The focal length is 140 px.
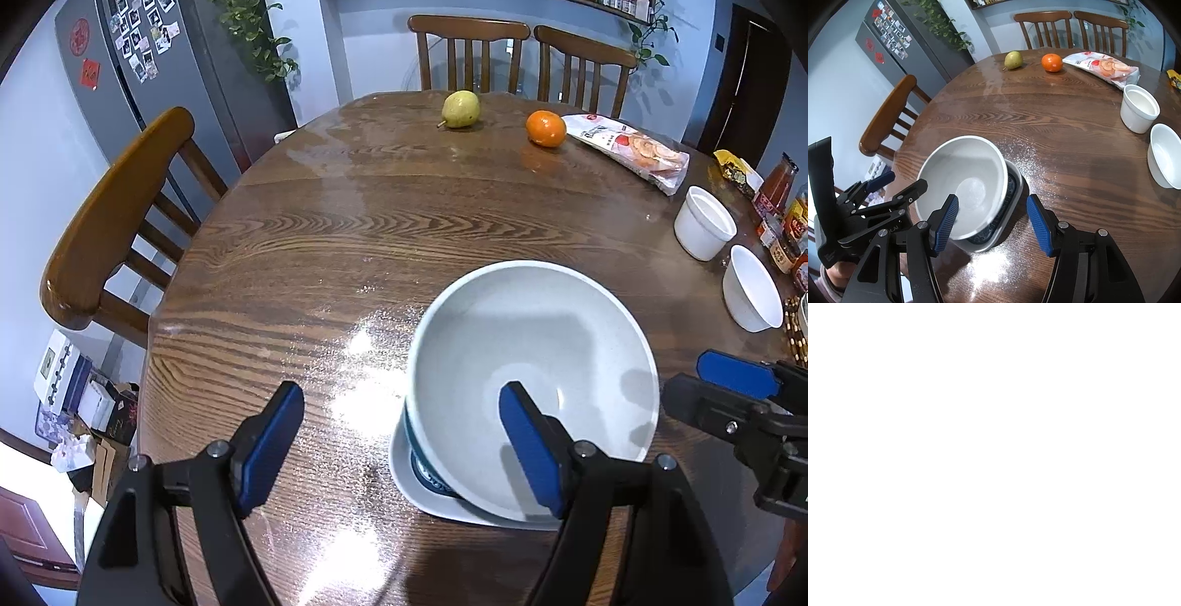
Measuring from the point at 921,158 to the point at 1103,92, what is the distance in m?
0.48

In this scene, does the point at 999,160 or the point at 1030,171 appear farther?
the point at 1030,171

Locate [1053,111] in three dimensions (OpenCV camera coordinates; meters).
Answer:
(0.120, -0.096, 0.259)

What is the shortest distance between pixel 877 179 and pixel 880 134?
1.154 ft

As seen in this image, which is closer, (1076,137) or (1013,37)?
(1076,137)

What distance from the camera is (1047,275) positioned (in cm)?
13.4

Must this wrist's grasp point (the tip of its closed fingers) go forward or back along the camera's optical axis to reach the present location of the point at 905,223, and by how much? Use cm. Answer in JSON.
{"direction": "back", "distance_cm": 2.6}

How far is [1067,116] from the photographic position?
9.51 inches

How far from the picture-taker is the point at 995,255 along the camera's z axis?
0.567ft

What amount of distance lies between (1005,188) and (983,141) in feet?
0.24

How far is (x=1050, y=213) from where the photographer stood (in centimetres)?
9.0

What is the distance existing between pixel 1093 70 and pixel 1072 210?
33.8 centimetres

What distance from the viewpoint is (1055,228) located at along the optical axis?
7.4 centimetres

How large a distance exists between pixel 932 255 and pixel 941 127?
13.93 inches

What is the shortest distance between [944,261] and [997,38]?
1.62 m

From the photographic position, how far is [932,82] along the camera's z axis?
3.624 ft

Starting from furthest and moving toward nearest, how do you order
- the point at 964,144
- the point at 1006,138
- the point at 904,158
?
the point at 904,158 > the point at 1006,138 > the point at 964,144

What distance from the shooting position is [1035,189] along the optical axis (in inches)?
7.96

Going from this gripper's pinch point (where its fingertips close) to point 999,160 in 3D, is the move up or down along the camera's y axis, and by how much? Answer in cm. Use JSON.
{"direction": "up", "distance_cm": 3.6}

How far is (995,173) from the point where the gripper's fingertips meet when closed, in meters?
0.07

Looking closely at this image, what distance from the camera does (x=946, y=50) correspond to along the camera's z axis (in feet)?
3.10

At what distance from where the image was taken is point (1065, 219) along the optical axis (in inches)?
6.47

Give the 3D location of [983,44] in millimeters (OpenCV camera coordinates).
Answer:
(-93, -1066, 1015)

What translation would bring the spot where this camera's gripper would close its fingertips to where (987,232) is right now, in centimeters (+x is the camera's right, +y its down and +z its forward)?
(-0.9, 6.4, 5.3)

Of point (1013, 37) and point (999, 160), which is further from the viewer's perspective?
point (1013, 37)

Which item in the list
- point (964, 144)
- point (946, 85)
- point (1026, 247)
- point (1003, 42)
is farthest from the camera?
point (1003, 42)

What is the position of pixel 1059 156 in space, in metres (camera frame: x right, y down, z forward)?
(0.106, -0.005, 0.212)
